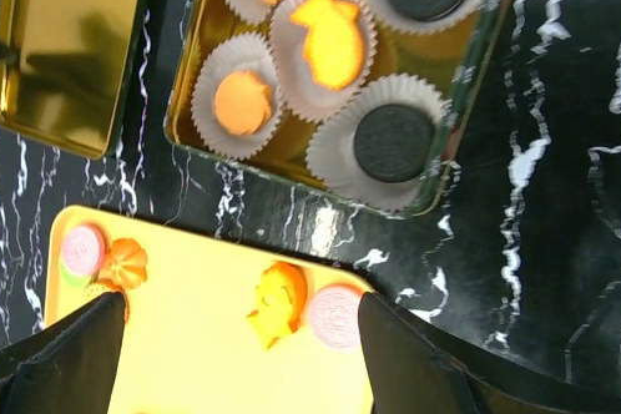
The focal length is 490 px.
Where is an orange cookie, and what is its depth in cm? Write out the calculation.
Location: (242, 102)
Edges: (220, 124), (263, 81)
Size in the image = sqrt((263 - 220)**2 + (124 - 81)**2) = 61 px
Physical size ~ 4.1 cm
Depth = focal length * physical size / size in the image = 490 * 4.1 / 61 = 32.9 cm
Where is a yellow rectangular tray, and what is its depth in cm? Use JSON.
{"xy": [70, 6], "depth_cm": 43.0}
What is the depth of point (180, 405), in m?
0.396
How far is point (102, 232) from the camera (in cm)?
42.2
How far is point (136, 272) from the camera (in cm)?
39.8
